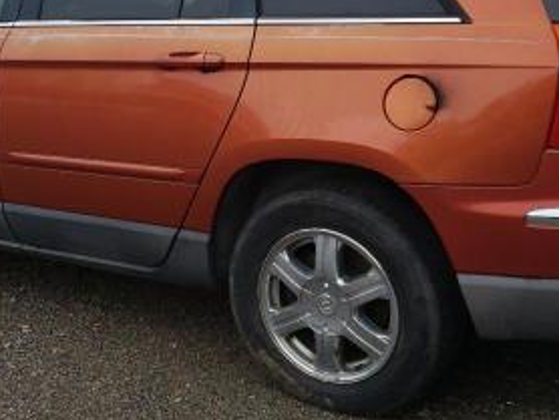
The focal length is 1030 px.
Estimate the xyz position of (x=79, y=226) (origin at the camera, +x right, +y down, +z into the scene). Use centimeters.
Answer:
(-76, 6, 388)

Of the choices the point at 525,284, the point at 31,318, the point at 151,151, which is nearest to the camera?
the point at 525,284

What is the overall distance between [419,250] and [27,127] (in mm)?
1611

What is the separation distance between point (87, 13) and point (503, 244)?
176 cm

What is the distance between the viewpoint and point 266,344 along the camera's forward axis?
3.54 meters

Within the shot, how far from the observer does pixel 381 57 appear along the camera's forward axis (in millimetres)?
3078

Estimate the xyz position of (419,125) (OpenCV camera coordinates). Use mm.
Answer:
(409, -249, 3037)

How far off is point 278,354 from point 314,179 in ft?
2.07

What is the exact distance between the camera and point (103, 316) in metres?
4.26

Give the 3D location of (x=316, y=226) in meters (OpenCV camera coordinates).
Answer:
(0.12, 0.05, 3.31)

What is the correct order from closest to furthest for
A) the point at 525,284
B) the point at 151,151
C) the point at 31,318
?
the point at 525,284 < the point at 151,151 < the point at 31,318

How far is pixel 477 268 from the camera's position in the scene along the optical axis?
121 inches

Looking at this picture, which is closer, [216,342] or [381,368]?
[381,368]

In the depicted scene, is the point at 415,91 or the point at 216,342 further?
the point at 216,342

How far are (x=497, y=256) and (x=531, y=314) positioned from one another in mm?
201

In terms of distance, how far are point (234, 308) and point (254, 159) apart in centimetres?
57

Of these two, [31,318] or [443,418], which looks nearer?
[443,418]

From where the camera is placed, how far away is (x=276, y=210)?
3362 mm

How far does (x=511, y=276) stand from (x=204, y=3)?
1.37 meters

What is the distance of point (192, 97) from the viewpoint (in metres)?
3.43

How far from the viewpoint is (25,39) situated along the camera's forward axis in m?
3.86

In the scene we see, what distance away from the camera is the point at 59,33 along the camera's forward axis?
3786 mm

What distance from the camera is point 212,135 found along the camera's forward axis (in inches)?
134
